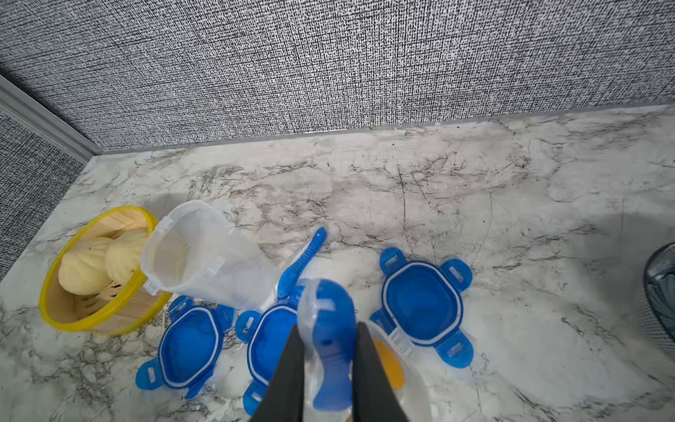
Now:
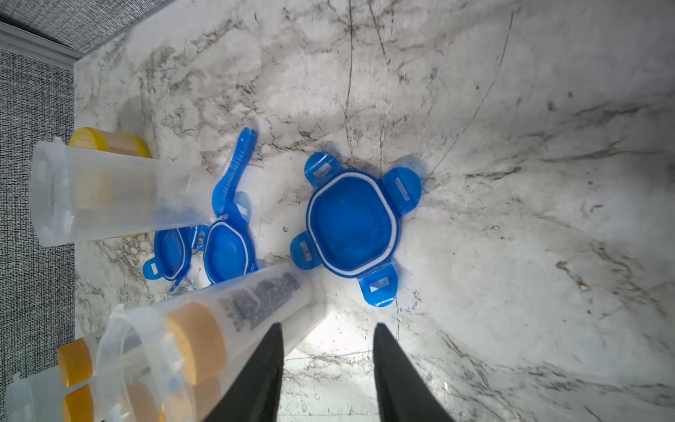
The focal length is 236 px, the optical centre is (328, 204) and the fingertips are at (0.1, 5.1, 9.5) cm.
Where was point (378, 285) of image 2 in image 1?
[454, 351]
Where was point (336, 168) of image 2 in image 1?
[402, 260]
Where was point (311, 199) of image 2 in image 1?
[385, 282]
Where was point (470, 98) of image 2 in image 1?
[481, 226]
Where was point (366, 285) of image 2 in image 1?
[443, 352]
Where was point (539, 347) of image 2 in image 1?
[578, 384]
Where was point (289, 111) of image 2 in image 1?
[357, 221]
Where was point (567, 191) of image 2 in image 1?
[548, 276]
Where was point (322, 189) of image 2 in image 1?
[394, 274]
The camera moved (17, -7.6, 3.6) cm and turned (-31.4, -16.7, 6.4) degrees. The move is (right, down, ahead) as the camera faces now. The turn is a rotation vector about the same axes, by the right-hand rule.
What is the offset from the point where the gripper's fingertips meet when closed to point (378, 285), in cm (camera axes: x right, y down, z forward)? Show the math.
In image 1: (454, 351)
Lens distortion: small
Without the rotation = (454, 351) rotated by (31.4, 16.7, -6.4) degrees = (540, 201)
Parallax in x = 540 - 378 = 162 px
Pixels from centre = 540 - 328 = 212 px
Depth = (focal length × move right - pixels from centre × move ahead) / parallax = (236 × 17 - 212 × 3.6) / 162 = (4012 - 763.2) / 162 = 3248.8 / 162 = 20.1 cm
Right of the camera ≈ 4.2 cm
Down from the camera ≈ 6.4 cm
From the fingertips = (right, down, depth) - fingertips = (4.2, 6.4, 20.1) - (0.1, 5.1, 9.5) = (4.1, 1.3, 10.6) cm
Between the fingers? no
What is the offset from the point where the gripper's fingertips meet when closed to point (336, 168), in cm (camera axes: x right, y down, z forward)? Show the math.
In image 1: (402, 260)
Lens distortion: small
Without the rotation = (402, 260) rotated by (31.4, 16.7, -6.4) degrees = (493, 109)
Parallax in x = 493 - 336 = 157 px
Pixels from centre = 493 - 328 = 165 px
Depth = (focal length × move right - pixels from centre × move ahead) / parallax = (236 × 17 - 165 × 3.6) / 157 = (4012 - 594) / 157 = 3418 / 157 = 21.8 cm
Right of the camera ≈ 0.7 cm
Down from the camera ≈ -3.1 cm
From the fingertips = (right, down, depth) - fingertips = (0.7, -3.1, 21.8) - (0.1, 5.1, 9.5) = (0.6, -8.2, 12.3) cm
Between the fingers? no
